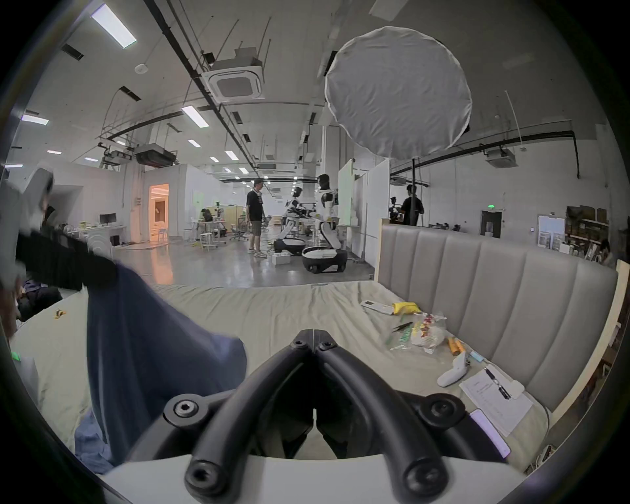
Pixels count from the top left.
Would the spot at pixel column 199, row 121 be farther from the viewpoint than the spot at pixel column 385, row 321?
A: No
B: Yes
B: Yes
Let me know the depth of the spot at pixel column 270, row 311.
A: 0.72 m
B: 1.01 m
A: 0.72 m
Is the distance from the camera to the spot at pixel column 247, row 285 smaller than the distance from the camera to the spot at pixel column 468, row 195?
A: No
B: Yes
B: Yes
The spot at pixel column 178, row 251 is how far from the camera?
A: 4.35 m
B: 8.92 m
A: 4.35 m
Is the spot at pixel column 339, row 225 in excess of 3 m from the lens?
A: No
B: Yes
B: Yes
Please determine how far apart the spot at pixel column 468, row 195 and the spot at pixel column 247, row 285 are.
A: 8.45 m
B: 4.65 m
A: 8.45 m
